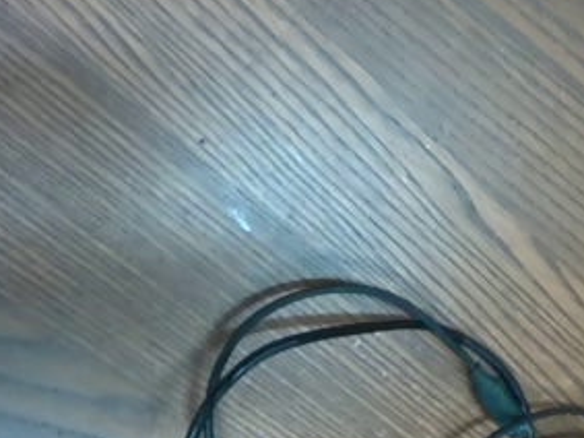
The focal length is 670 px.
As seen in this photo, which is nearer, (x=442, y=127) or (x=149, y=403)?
(x=149, y=403)

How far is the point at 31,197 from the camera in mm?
272

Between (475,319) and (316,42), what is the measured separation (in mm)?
147

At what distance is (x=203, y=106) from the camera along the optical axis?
284mm

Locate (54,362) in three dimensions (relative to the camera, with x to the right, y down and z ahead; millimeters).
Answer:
(-91, 57, 276)

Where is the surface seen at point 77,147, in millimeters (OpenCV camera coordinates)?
(-80, -26, 275)

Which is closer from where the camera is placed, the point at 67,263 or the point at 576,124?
the point at 67,263

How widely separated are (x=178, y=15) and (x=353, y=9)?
7.2 cm

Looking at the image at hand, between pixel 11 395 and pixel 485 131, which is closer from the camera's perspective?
pixel 11 395

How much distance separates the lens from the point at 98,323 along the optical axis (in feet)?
0.92

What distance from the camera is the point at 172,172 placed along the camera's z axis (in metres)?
0.28

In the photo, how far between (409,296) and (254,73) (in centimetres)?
11.9

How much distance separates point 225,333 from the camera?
290 millimetres

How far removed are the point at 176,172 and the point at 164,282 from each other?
1.75 inches

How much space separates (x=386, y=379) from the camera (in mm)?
306

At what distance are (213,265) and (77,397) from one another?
74 mm

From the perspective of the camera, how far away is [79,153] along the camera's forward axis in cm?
27.5

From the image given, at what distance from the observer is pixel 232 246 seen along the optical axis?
0.947ft

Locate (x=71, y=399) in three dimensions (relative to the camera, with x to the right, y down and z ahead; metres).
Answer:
(-0.086, 0.072, 0.278)

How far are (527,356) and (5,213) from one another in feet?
0.79

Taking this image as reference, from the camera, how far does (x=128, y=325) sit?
28.1cm
